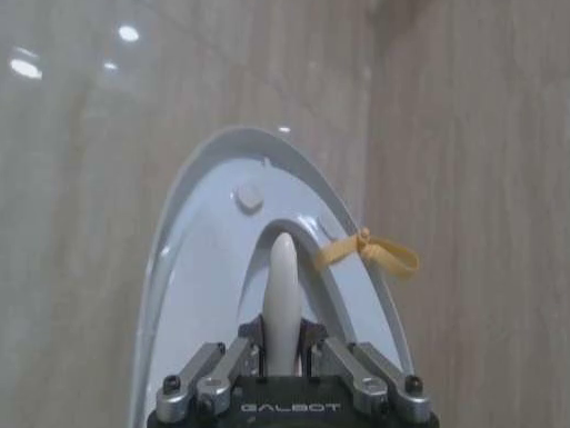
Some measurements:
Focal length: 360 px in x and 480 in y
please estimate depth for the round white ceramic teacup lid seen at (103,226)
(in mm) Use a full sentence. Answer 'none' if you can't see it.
none
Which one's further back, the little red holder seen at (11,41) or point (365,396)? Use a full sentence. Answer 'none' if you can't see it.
none
